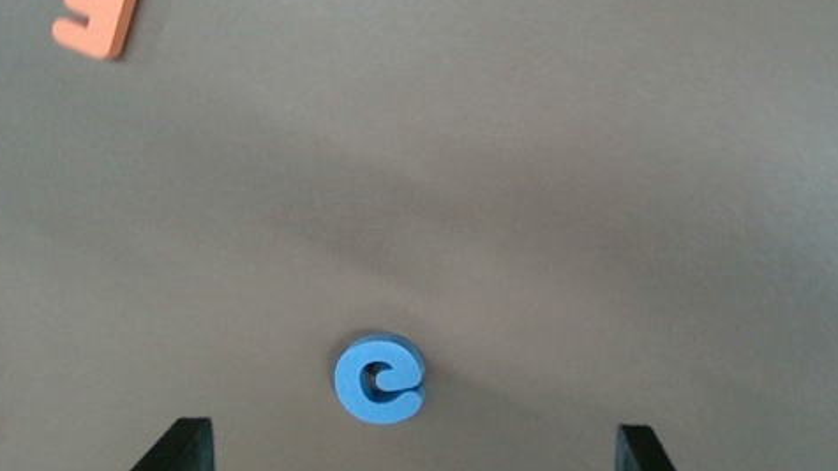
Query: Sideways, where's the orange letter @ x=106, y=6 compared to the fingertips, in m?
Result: Left: 0.105 metres.
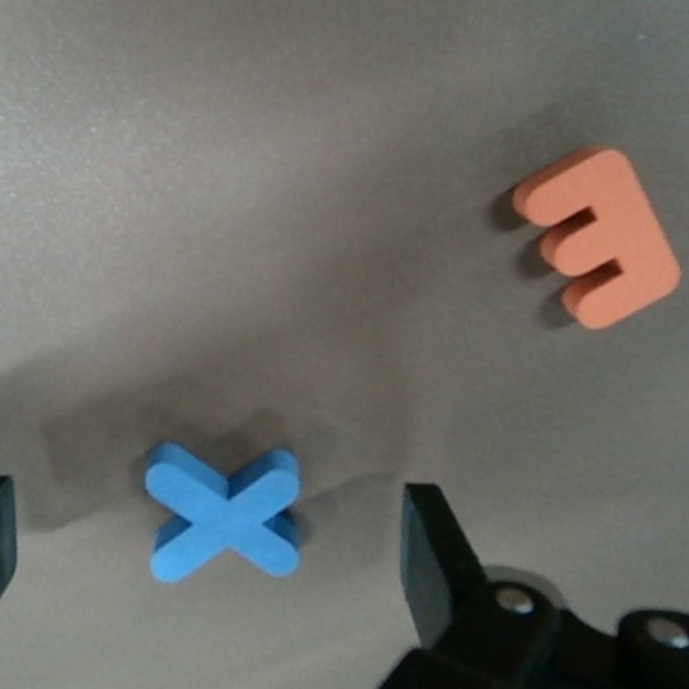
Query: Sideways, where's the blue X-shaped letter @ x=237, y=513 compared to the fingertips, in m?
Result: Right: 0.007 metres.
